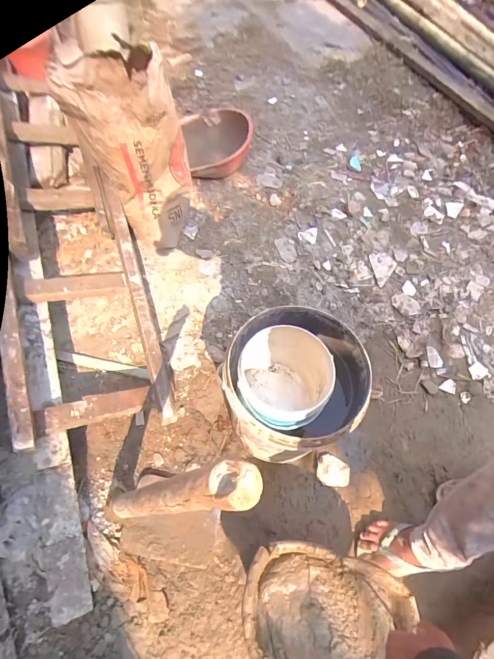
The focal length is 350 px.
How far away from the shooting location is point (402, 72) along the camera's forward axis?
2.027m

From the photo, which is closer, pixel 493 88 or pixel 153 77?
pixel 153 77

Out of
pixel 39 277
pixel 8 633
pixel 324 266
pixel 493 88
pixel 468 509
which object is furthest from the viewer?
pixel 493 88

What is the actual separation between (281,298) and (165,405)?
59.9 centimetres

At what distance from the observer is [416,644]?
418mm

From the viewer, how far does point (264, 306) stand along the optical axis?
1.226 m

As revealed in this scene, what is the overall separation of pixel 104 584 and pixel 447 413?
1042 mm

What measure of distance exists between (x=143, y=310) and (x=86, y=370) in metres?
0.280

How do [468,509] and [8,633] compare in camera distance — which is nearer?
[468,509]

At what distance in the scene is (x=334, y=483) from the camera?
0.945m

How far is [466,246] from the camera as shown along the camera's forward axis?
141.9 cm

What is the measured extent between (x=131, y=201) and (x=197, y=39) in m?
1.616

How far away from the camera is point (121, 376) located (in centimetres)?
107.0

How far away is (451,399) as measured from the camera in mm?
1104

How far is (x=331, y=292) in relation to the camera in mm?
1271

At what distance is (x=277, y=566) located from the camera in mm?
691

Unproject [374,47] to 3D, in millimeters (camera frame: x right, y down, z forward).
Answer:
(766, -1696, 2092)

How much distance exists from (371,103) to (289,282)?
131.9 centimetres

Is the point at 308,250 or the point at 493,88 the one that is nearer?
the point at 308,250

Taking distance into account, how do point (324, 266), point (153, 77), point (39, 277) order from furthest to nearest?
point (324, 266)
point (39, 277)
point (153, 77)

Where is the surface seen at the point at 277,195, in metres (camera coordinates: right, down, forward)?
(0.130, -0.574, 1.496)

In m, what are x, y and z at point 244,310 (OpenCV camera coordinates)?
(-0.008, -0.065, 1.217)

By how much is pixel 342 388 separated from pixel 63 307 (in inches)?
36.22
